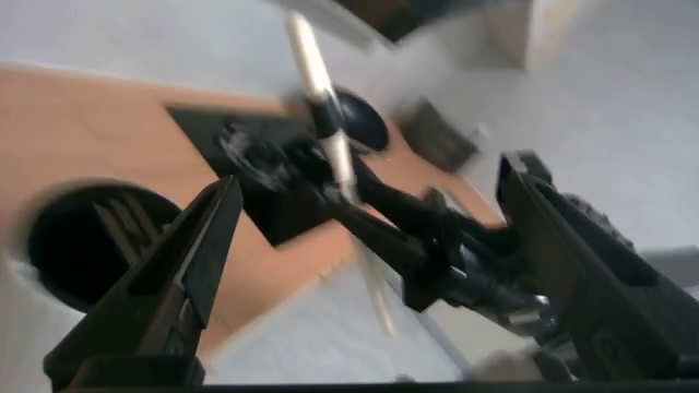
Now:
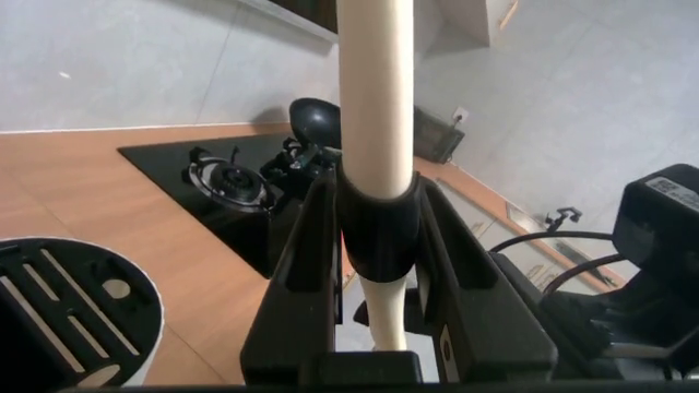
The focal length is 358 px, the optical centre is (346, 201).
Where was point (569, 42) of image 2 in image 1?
[599, 82]
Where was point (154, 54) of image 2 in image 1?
[210, 21]
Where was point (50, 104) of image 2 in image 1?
[112, 51]
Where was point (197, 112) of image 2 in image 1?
[235, 81]
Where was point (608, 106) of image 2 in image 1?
[621, 152]
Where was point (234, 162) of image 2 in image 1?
[262, 135]
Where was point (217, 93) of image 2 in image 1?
[258, 66]
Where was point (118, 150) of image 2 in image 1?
[163, 104]
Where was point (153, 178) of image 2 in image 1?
[189, 136]
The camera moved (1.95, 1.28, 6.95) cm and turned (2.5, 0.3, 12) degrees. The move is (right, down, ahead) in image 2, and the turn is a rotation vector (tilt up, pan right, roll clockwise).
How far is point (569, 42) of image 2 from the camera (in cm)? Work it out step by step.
In image 1: (599, 82)
Lens distortion: small
With the camera's turn undone = (599, 82) rotated by (-2.5, -0.3, -12) degrees = (564, 51)
Parallax in y = 51 - 42 = 9 px, too small to triangulate
Depth by eye ≈ 155.9 cm
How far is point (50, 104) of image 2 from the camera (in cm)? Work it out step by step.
In image 1: (112, 51)
Lens distortion: small
With the camera's turn undone = (112, 51) rotated by (-2.5, -0.3, -12) degrees = (88, 120)
Parallax in x = 88 - 50 = 38 px
Pixels from centre = 88 - 346 = -258 px
Depth = (focal length × move right - pixels from centre × move ahead) / parallax = (358 × 1.95 - (-258) × 6.95) / 38 = (698.1 - (-1793.1)) / 38 = 2491.2 / 38 = 65.6 cm
